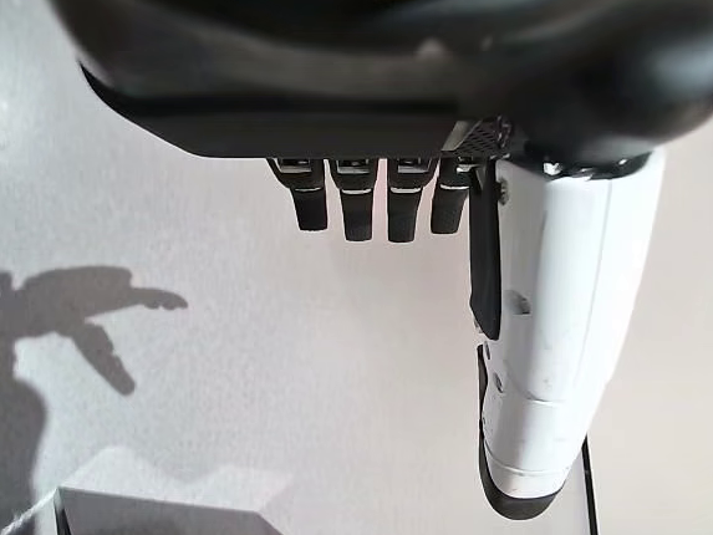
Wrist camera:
* **nearer item, the spot at (75, 306) vs the spot at (225, 243):** the spot at (75, 306)
* **d(the spot at (225, 243), the spot at (75, 306)):** 23.4 cm
* **distance from the spot at (312, 400) to the spot at (244, 184):** 41.8 cm
* **the spot at (647, 332) observed depth:** 134.0 cm
* **depth to the spot at (244, 184):** 76.9 cm
* **distance from camera to the spot at (122, 290):** 58.4 cm
* **real distance the spot at (647, 332) to the spot at (122, 290):** 154.2 cm
* **the spot at (296, 393) distance to camera:** 73.7 cm
